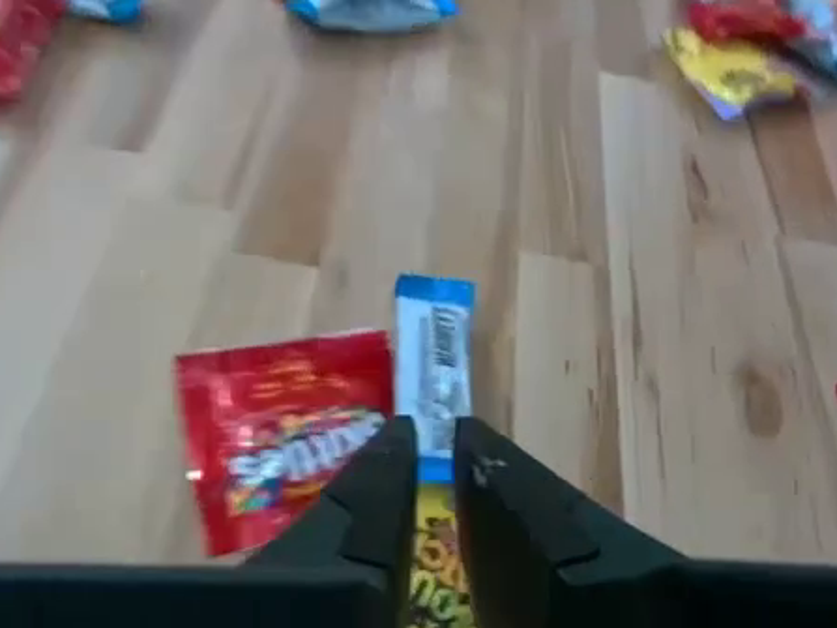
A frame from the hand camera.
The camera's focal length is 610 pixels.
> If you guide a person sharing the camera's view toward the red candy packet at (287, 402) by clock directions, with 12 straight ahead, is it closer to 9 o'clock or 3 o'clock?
9 o'clock
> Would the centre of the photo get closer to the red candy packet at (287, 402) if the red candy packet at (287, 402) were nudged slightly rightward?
yes
